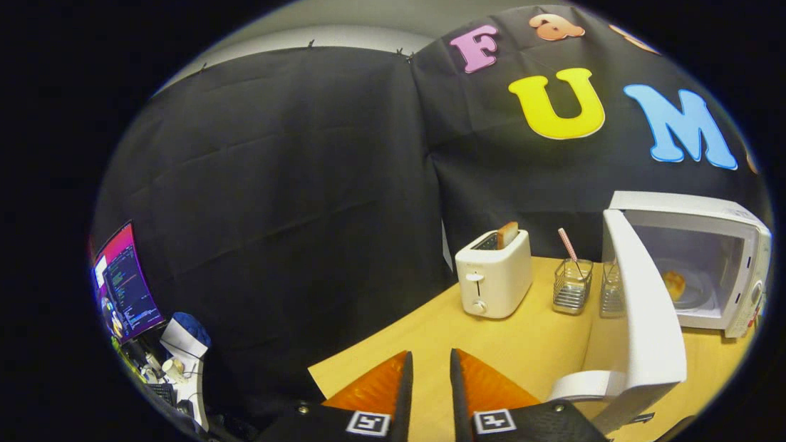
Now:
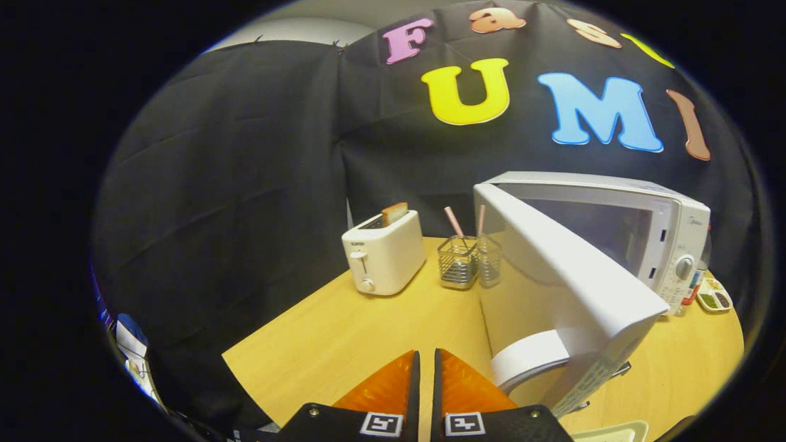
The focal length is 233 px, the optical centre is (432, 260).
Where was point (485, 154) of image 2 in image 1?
[586, 171]
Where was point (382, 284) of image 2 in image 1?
[494, 306]
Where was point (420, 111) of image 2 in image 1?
[513, 124]
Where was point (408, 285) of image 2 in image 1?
[518, 308]
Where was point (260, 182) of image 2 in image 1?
[352, 193]
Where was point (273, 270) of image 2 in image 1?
[365, 282]
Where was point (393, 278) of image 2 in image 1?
[506, 301]
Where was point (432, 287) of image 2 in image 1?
[542, 311]
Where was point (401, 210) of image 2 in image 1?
[513, 230]
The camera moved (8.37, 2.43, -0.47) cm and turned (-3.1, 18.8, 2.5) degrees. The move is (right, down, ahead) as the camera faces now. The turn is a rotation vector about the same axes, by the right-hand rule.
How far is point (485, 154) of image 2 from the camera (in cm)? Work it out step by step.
Match in image 1: (586, 171)
Lens distortion: too large to triangulate
Depth by eye ≈ 65.5 cm
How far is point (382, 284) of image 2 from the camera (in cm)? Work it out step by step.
Match in image 1: (494, 306)
Lens distortion: too large to triangulate
Depth by eye ≈ 49.1 cm
